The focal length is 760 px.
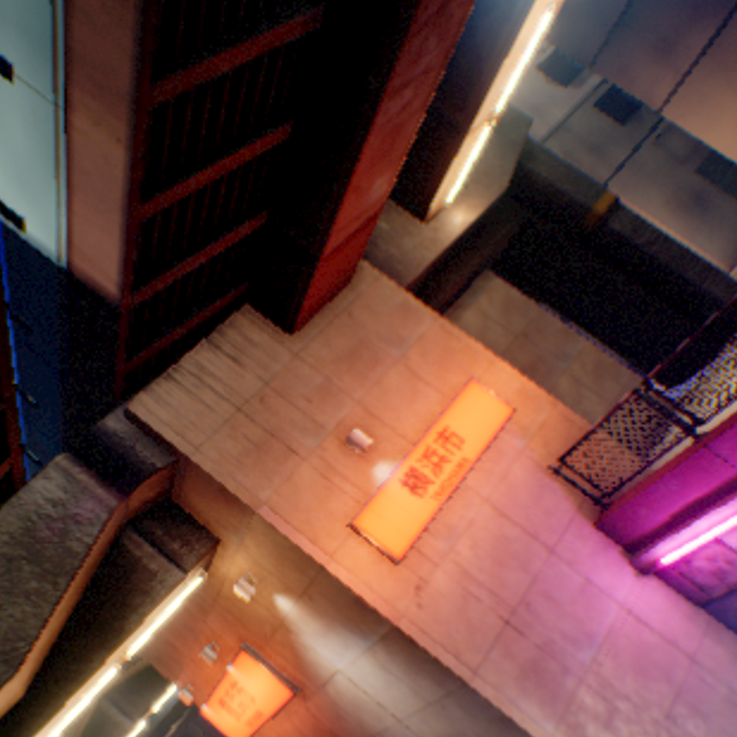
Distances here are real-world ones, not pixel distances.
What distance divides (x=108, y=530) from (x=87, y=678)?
2.55 meters

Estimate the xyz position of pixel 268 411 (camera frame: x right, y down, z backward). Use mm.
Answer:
(-1897, 852, -14106)

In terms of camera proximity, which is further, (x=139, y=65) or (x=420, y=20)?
(x=420, y=20)

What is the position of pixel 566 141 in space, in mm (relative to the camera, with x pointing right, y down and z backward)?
(7719, -8824, -35060)

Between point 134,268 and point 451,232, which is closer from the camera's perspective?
point 134,268

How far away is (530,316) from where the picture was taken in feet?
73.9

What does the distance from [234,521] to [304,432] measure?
6.81ft

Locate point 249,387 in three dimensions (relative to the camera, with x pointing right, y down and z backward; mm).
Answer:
(-2279, 416, -14291)

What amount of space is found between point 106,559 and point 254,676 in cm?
575

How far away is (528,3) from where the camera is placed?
1556 centimetres

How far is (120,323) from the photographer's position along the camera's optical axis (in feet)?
38.9

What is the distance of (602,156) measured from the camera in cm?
3522

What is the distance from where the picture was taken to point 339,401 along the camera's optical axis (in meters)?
14.8

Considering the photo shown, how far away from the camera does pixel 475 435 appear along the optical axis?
15252mm

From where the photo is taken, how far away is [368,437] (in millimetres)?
14497

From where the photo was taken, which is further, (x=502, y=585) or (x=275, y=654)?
(x=275, y=654)

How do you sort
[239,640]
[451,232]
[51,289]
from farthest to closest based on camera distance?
[451,232] → [239,640] → [51,289]

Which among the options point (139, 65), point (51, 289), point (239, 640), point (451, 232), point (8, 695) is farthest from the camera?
point (451, 232)

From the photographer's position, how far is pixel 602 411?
21.2 metres

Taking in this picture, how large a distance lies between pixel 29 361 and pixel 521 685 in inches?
425

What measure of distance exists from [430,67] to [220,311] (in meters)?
6.06

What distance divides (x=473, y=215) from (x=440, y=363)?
525 centimetres

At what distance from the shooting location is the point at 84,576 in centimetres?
1200
